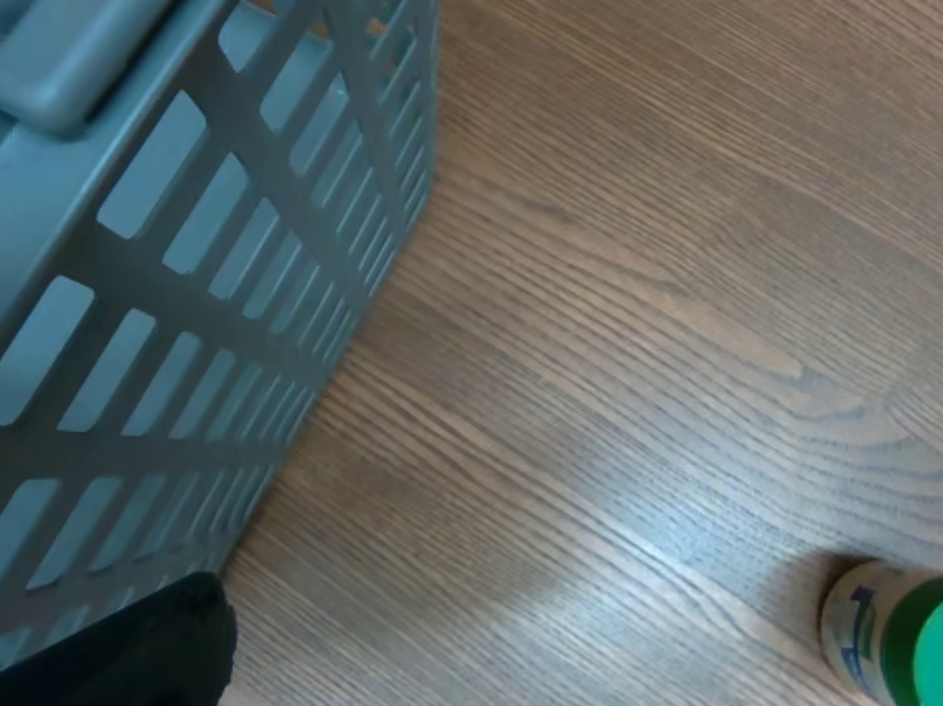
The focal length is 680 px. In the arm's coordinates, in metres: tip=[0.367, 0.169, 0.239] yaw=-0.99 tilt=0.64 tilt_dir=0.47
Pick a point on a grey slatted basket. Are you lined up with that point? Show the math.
Grey slatted basket: at (142, 260)
Spot straight below the gripper: (518, 532)
Error right in the image ≈ -0.071 m
Error up in the image ≈ 0.055 m
Image right, in the arm's axes = (cos(yaw), sin(yaw)) = (cos(-0.99), sin(-0.99)) = (0.549, -0.836)
Image up, in the arm's axes = (-sin(yaw), cos(yaw)) = (0.836, 0.549)
Move = error right · image right + error up · image up = -0.071 · (0.549, -0.836) + 0.055 · (0.836, 0.549) = (0.007, 0.090) m
Goal = tip + move = (0.367, 0.169) + (0.007, 0.090) = (0.374, 0.259) m
Distance to move = √(0.007² + 0.090²) = 0.090 m
Lined up (within 0.02 m)? 0.090 ≥ 0.02, so no
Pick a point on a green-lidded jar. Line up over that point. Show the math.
Green-lidded jar: at (890, 619)
Spot straight below the gripper: (518, 532)
Error right in the image ≈ 0.150 m
Error up in the image ≈ -0.032 m
Image right, in the arm's axes = (cos(yaw), sin(yaw)) = (cos(-0.99), sin(-0.99)) = (0.549, -0.836)
Image up, in the arm's axes = (-sin(yaw), cos(yaw)) = (0.836, 0.549)
Move = error right · image right + error up · image up = 0.150 · (0.549, -0.836) + (-0.032) · (0.836, 0.549) = (0.056, -0.143) m
Goal = tip + move = (0.367, 0.169) + (0.056, -0.143) = (0.423, 0.026) m
Distance to move = √(0.056² + (-0.143)²) = 0.154 m
Lined up to begin with (within 0.02 m)? 0.154 ≥ 0.02, so no
